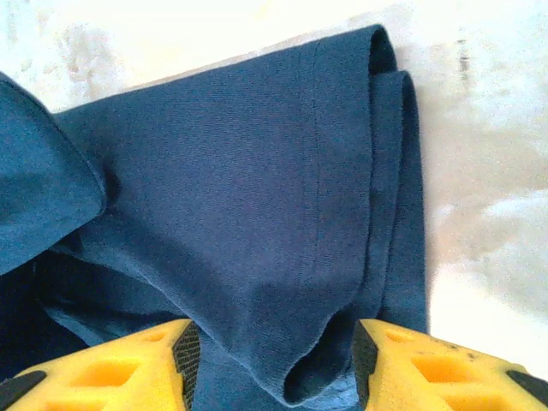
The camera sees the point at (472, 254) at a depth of 10.4 centimetres.
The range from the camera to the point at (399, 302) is 11.5 centimetres.
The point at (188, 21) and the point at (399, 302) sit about 15.4 centimetres from each other.
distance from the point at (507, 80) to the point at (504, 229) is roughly 4.2 centimetres
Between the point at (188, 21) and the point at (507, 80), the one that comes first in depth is the point at (507, 80).
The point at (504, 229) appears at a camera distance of 9.8 centimetres.
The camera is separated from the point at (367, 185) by 11.1 centimetres.
